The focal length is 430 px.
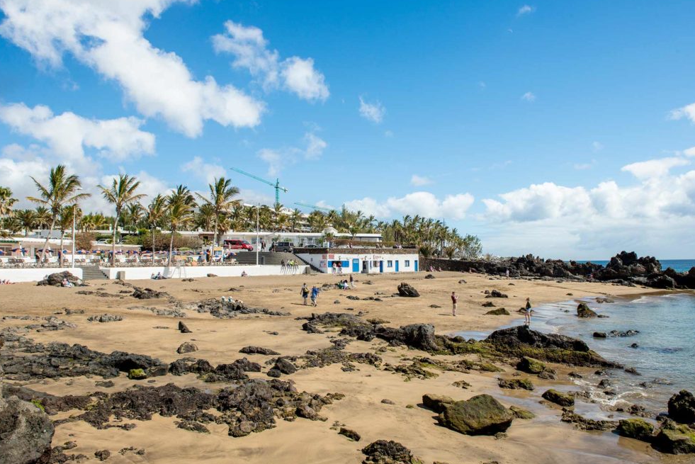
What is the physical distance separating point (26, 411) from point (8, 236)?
7463cm

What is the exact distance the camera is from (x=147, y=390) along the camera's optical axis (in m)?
12.1

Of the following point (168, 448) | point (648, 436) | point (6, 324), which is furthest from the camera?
point (6, 324)

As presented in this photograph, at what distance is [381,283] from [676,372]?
38022mm

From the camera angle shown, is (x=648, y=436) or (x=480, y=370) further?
(x=480, y=370)

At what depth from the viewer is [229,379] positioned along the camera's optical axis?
14174mm

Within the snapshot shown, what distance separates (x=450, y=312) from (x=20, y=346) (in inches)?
1065

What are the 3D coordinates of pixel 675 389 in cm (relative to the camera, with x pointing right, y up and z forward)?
(1292, -621, 1683)

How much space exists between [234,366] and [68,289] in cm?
2985

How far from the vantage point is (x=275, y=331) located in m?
23.2

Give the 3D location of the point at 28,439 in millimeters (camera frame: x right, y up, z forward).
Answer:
(-5017, -3273, 6855)

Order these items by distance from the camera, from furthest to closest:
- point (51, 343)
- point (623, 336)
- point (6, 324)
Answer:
1. point (623, 336)
2. point (6, 324)
3. point (51, 343)

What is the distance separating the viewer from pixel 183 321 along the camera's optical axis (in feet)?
81.8

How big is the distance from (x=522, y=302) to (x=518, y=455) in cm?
3558

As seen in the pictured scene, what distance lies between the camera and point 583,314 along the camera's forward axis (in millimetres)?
35374

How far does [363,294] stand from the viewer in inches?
1714

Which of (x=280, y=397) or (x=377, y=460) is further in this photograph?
(x=280, y=397)

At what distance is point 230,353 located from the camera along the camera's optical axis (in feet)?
59.0

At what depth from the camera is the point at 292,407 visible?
1204 cm

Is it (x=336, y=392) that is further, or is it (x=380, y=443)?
(x=336, y=392)

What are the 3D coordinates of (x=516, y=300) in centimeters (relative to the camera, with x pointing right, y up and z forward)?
(1765, -720, 4477)

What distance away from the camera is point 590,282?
75395mm

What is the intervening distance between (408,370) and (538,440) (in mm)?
6100
